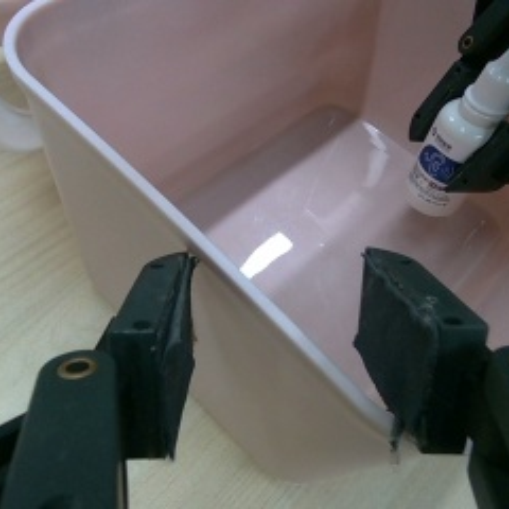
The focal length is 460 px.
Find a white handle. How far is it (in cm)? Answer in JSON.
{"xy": [3, 121], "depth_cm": 21.6}
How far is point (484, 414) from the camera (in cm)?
6.8
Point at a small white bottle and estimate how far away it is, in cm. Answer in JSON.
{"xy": [467, 119], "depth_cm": 19.4}
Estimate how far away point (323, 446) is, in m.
0.103
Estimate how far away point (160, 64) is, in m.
0.181
